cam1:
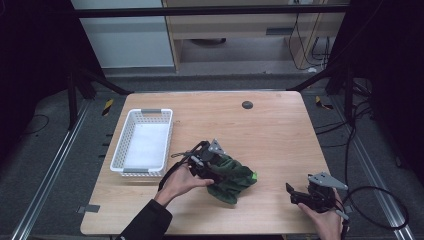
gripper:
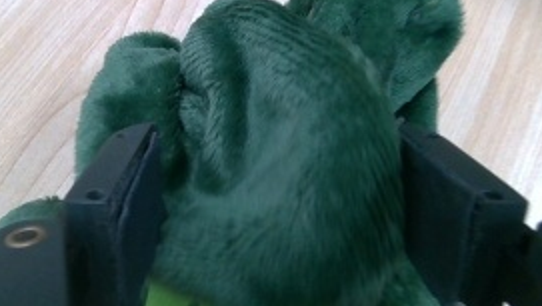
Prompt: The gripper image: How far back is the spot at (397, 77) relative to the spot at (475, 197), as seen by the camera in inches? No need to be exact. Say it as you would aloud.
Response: two inches

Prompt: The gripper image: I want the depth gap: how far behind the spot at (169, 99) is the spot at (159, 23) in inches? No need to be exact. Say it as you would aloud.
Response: four inches

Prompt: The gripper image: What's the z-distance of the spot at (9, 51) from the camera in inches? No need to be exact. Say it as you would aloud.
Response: eight inches

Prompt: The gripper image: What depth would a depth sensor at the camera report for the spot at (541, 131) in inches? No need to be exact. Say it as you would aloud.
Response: nine inches

